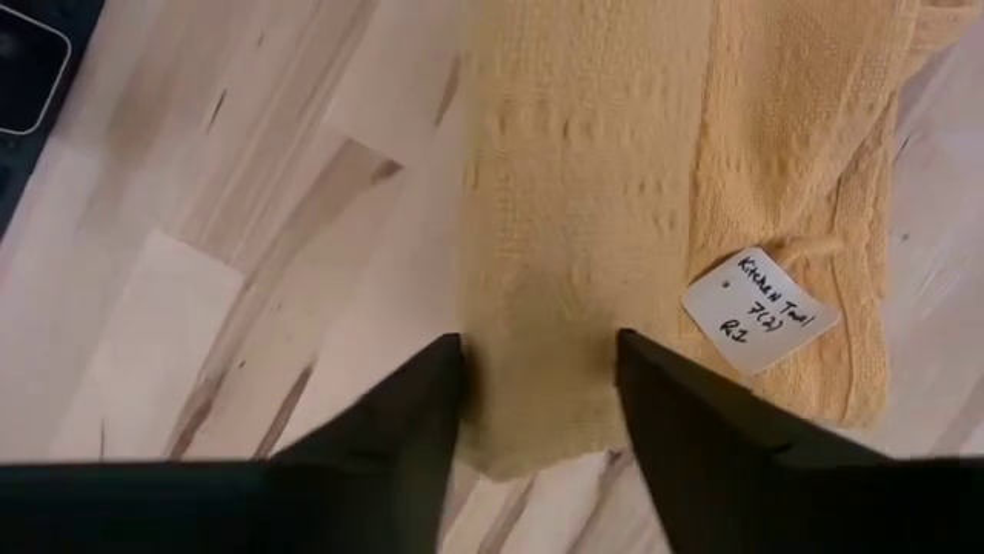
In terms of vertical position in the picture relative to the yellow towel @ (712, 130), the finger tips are further down.
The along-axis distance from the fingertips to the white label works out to 75 millimeters.
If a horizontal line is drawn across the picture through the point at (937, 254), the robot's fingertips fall below it.
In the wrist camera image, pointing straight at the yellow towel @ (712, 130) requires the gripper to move up.
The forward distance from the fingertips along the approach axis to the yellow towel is 94 millimeters.
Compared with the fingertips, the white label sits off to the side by 91 millimeters right.
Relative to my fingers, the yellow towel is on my right.
